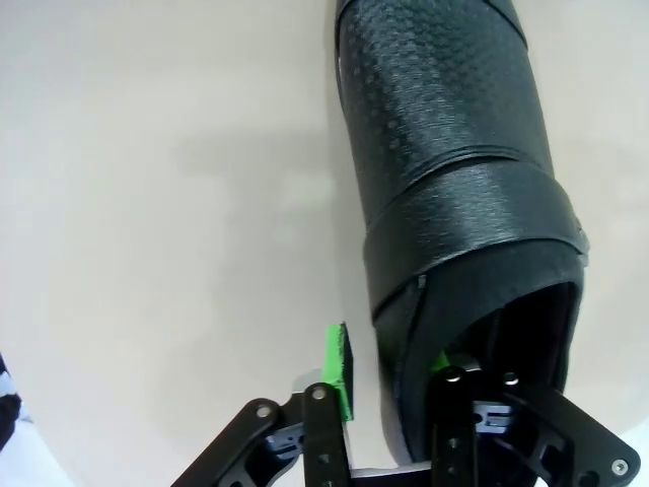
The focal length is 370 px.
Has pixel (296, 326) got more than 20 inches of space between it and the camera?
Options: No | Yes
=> No
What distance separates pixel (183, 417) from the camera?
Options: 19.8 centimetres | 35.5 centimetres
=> 19.8 centimetres
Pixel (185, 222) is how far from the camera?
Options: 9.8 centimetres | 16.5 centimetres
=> 16.5 centimetres
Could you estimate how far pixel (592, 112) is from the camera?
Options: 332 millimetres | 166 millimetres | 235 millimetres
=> 166 millimetres
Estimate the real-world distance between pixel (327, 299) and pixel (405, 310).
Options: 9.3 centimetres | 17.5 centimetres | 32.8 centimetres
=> 9.3 centimetres
